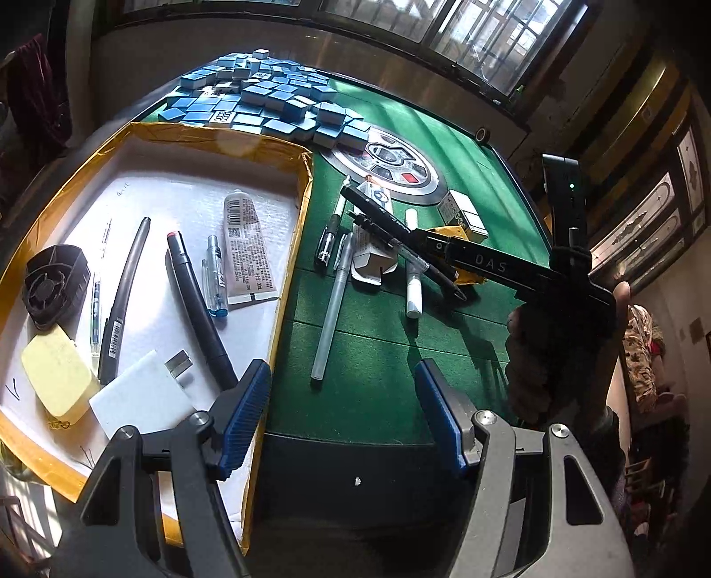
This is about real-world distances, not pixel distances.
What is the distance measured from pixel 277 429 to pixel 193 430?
0.348ft

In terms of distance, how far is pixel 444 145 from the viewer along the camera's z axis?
0.53 meters

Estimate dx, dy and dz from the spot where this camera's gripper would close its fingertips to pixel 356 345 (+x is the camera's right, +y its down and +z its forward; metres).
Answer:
(0.012, 0.007, 0.083)

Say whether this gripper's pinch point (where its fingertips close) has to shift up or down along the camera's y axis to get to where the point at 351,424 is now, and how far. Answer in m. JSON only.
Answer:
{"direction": "down", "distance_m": 0.060}

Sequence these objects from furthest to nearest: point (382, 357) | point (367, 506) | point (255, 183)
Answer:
point (255, 183), point (382, 357), point (367, 506)

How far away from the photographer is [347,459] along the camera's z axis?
0.16 metres

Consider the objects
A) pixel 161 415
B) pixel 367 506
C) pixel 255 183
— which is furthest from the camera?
pixel 255 183

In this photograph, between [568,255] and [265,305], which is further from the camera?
[265,305]

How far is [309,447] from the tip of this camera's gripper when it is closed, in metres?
0.07

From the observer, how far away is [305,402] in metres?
0.18

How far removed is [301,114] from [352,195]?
193 mm

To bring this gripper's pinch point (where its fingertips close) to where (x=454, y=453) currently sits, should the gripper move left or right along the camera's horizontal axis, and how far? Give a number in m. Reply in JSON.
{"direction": "right", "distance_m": 0.034}

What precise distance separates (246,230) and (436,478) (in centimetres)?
24.5

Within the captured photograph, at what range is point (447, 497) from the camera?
15.7cm

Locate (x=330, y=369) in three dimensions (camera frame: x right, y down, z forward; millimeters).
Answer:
(-8, 57, 197)

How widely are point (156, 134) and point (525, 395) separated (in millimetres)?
427

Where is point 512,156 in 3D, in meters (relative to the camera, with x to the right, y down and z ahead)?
(1.076, -0.855, 1.321)

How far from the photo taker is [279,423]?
0.16 metres

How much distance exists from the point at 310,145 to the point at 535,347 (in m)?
0.36

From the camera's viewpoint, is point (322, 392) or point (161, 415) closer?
point (161, 415)

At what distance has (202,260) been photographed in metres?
0.19

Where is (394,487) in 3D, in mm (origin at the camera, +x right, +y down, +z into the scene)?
(37, 136, 153)

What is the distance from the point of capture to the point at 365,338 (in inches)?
8.64

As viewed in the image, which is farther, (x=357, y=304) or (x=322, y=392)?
(x=357, y=304)

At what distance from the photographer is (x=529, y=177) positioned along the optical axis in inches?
53.72

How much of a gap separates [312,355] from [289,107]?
1.137ft

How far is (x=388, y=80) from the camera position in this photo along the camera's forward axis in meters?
1.09
